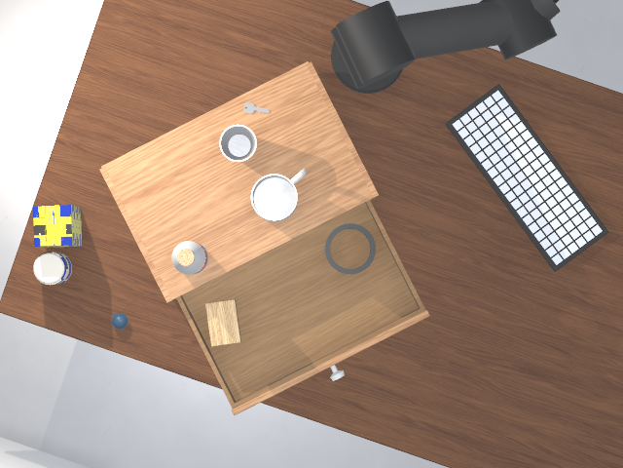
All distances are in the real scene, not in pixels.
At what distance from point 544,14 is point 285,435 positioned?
1.240 meters

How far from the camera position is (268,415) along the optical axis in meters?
5.335

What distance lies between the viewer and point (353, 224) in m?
4.571

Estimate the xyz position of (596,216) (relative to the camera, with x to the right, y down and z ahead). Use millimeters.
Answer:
(551, -33, 4724)

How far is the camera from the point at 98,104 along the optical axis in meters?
4.741

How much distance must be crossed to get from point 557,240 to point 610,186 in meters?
0.149

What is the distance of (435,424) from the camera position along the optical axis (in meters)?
4.732

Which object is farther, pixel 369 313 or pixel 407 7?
pixel 407 7

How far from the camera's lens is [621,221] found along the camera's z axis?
4.738 metres

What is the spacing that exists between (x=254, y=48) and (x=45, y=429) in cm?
109.2

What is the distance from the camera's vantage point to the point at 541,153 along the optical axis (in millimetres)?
4723

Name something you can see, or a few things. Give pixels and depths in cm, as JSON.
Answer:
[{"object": "jar", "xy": [53, 268], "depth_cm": 459.9}, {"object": "block", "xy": [223, 323], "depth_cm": 455.4}]

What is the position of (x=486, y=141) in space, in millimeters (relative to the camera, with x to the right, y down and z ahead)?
(338, -178, 4723)

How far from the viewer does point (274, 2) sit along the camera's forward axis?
15.566 feet

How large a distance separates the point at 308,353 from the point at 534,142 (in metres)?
0.605

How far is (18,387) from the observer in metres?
5.336

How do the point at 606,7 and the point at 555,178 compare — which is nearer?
the point at 555,178
